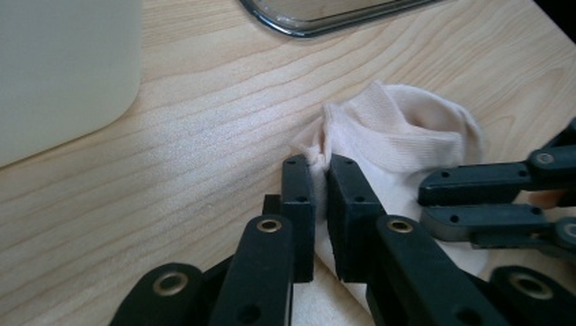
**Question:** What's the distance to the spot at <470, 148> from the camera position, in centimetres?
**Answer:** 16.1 centimetres

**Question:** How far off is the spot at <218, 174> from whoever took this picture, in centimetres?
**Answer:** 11.7 centimetres

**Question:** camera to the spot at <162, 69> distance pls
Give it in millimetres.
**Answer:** 126 millimetres

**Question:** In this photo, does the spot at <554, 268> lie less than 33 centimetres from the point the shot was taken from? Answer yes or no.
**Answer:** yes

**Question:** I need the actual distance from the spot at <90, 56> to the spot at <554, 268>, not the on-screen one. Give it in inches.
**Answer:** 9.0 inches

